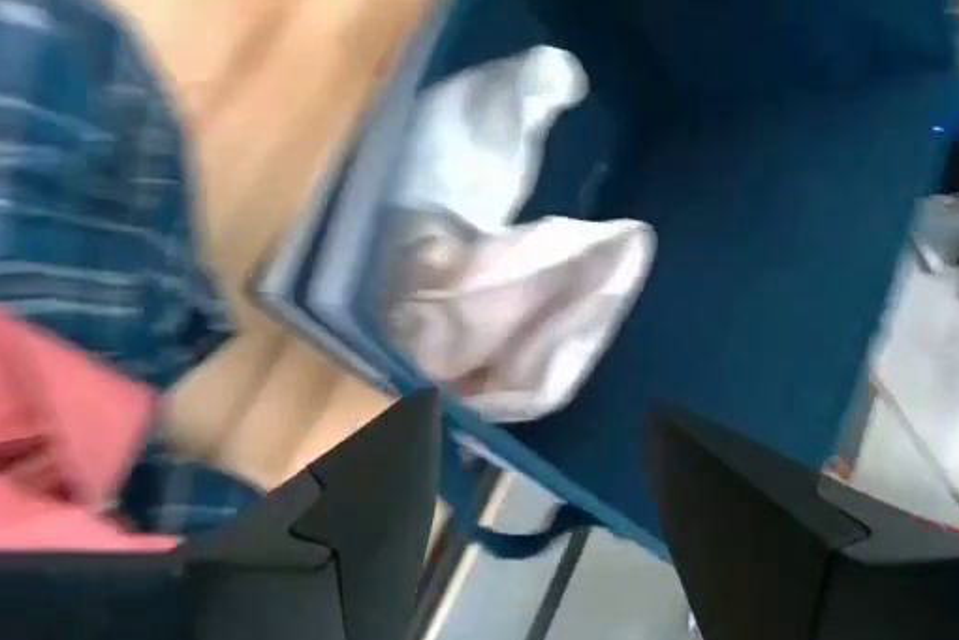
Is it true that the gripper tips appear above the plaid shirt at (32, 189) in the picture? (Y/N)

N.

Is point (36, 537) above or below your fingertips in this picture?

Below.

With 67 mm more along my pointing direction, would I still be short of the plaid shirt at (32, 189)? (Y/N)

Y.

